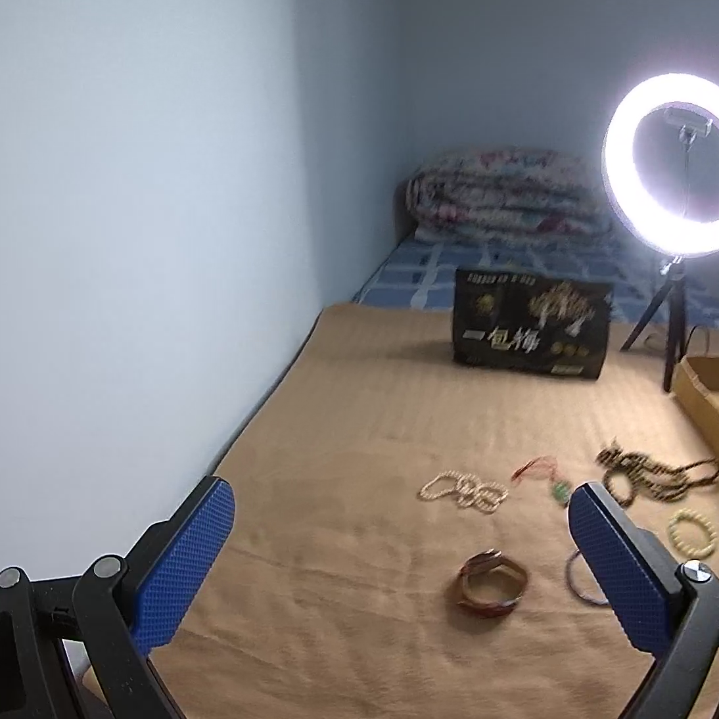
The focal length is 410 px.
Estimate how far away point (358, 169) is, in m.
0.878
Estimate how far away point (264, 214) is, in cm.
52.9
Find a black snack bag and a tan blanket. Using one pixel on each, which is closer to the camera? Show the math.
Black snack bag: at (521, 321), depth ≈ 56.7 cm
Tan blanket: at (321, 621), depth ≈ 28.3 cm
Depths: 28.3 < 56.7
Closer to the camera: tan blanket
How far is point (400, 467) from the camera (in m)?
0.436
